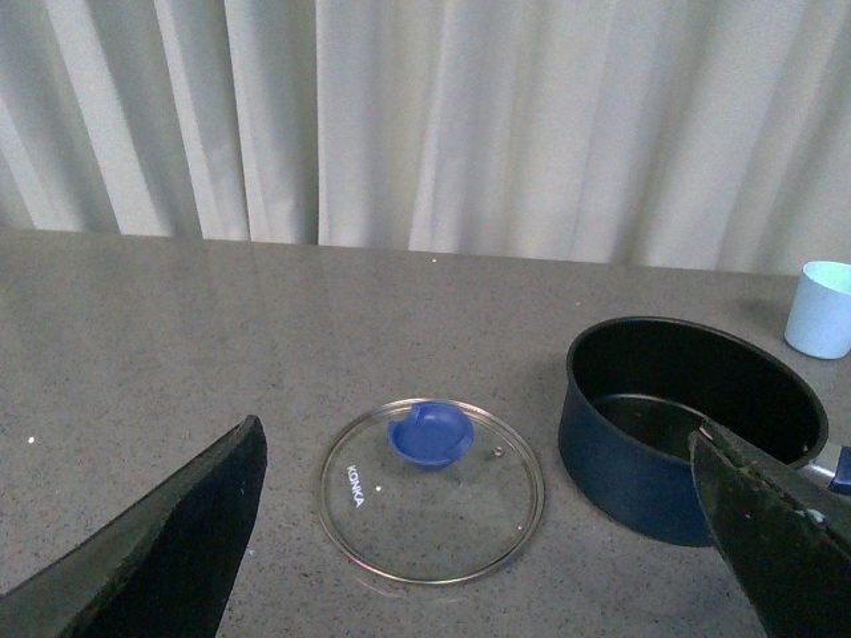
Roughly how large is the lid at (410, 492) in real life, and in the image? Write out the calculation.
Actual size ≈ 16.5 cm
Opposite edges: (318, 492), (544, 492)
Size in the image = 544 - 318 = 226 px
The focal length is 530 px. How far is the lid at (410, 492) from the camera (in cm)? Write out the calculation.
Depth = focal length × actual size / size in the image = 530 × 16.5 / 226 = 38.7 cm
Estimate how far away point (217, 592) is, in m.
0.083
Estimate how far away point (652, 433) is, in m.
0.443
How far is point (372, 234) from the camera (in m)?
0.748
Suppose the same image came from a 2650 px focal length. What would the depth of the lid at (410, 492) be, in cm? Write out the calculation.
Depth = focal length × actual size / size in the image = 2650 × 16.5 / 226 = 193.5 cm
